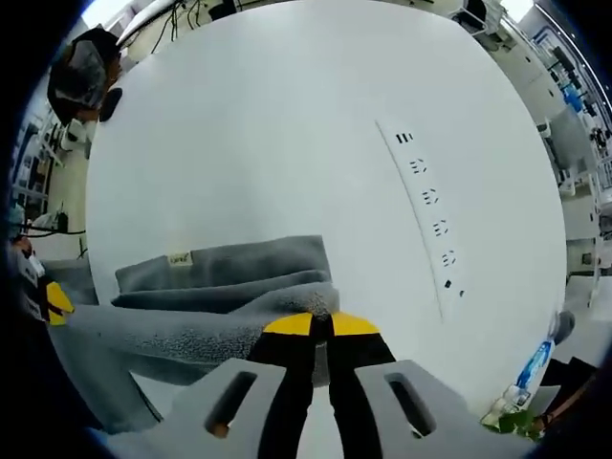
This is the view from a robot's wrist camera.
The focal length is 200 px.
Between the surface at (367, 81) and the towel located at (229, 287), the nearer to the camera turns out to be the towel located at (229, 287).
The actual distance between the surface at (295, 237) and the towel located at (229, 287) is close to 0.089 metres.
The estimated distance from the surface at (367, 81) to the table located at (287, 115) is 0.134 metres.
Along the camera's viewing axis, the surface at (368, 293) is 0.209 metres out.
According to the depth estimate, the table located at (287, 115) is 0.227 metres from the camera.
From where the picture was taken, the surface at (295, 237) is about 0.211 metres away.
